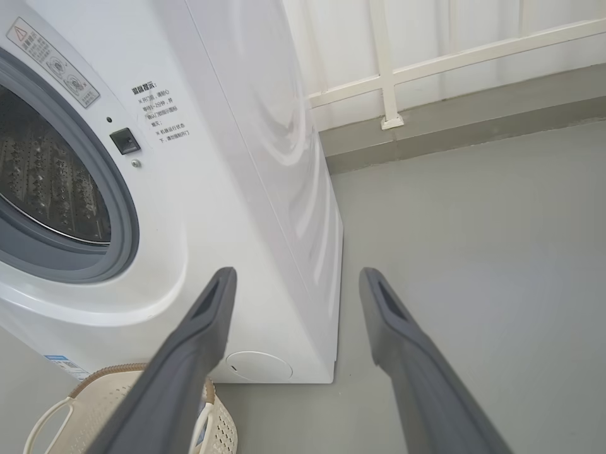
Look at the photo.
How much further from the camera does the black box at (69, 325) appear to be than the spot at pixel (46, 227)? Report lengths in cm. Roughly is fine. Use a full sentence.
I can't spot any black box.
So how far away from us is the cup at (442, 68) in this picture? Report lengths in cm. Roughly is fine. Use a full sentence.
I can't find the cup in this picture.
